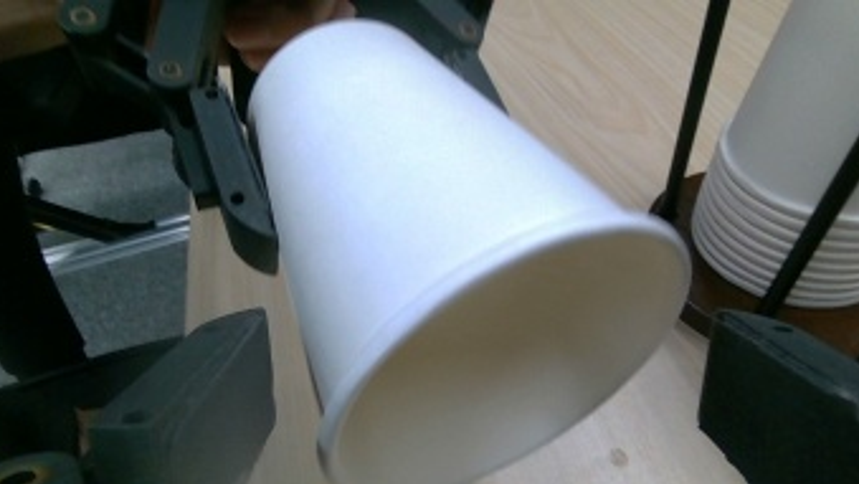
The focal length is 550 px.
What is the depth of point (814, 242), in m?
0.168
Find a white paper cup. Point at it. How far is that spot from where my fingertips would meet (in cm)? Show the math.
Where the fingertips would meet: pixel (480, 335), depth ≈ 11.2 cm
White paper cup: pixel (487, 234), depth ≈ 7.1 cm
Ahead = object depth - fingertip depth = 7.1 - 11.2 = -4.1 cm
Right of the fingertips ≈ -0.2 cm
Down from the fingertips ≈ -1.5 cm
Straight-line distance = √(ahead² + right² + down²) = √((-4.1)² + (-0.2)² + (-1.5)²) = 4.4 cm
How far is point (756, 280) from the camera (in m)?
0.206
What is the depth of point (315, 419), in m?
0.209
